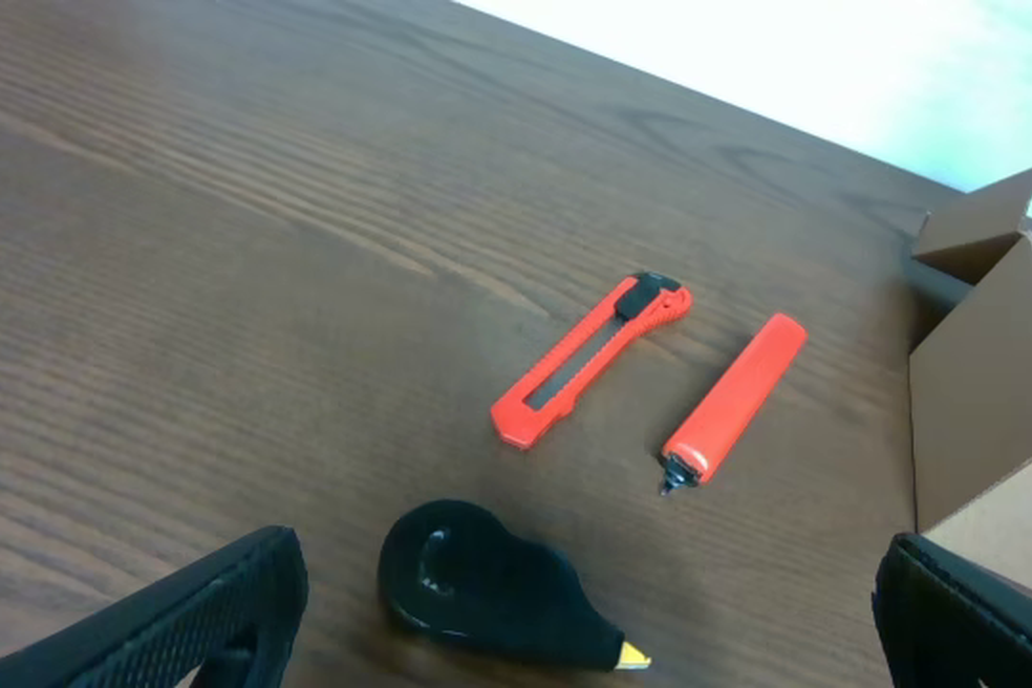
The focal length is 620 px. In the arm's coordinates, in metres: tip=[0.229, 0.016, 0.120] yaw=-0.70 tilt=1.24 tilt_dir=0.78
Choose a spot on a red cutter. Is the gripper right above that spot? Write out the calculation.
Red cutter: at (648, 299)
Where the gripper would land: below the image
Offset right in the image ≈ 0.064 m
Offset up in the image ≈ 0.203 m
Image right, in the arm's axes = (cos(yaw), sin(yaw)) = (cos(-0.70), sin(-0.70)) = (0.765, -0.644)
Image up, in the arm's axes = (-sin(yaw), cos(yaw)) = (0.644, 0.765)
Move = offset right * image right + offset up * image up = 0.064 * (0.765, -0.644) + 0.203 * (0.644, 0.765) = (0.180, 0.114) m
New position = tip + move = (0.229, 0.016) + (0.180, 0.114) = (0.409, 0.130) m
Length of the move = sqrt(0.180^2 + 0.114^2) = 0.213 m
Lined up (within 0.02 m)? 0.213 >= 0.02, so no
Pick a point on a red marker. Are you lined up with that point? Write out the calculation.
Red marker: at (704, 438)
Where the gripper would land: below the image
Offset right in the image ≈ 0.078 m
Offset up in the image ≈ 0.109 m
Image right, in the arm's axes = (cos(yaw), sin(yaw)) = (cos(-0.70), sin(-0.70)) = (0.765, -0.644)
Image up, in the arm's axes = (-sin(yaw), cos(yaw)) = (0.644, 0.765)
Move = offset right * image right + offset up * image up = 0.078 * (0.765, -0.644) + 0.109 * (0.644, 0.765) = (0.130, 0.033) m
New position = tip + move = (0.229, 0.016) + (0.130, 0.033) = (0.359, 0.049) m
Length of the move = sqrt(0.130^2 + 0.033^2) = 0.134 m
Lined up (within 0.02 m)? 0.134 >= 0.02, so no
